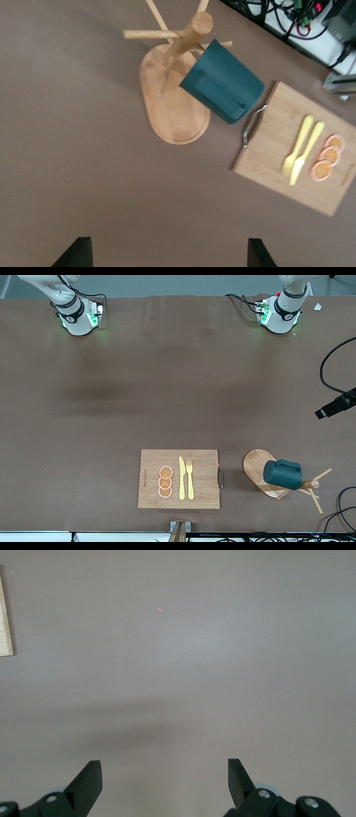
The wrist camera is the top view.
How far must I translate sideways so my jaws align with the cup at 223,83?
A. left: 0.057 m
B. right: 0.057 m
B. right: 0.057 m

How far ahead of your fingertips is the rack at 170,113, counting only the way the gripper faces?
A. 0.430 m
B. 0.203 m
A. 0.430 m

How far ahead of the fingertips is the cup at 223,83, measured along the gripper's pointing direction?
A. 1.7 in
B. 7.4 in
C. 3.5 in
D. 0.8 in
B. 7.4 in

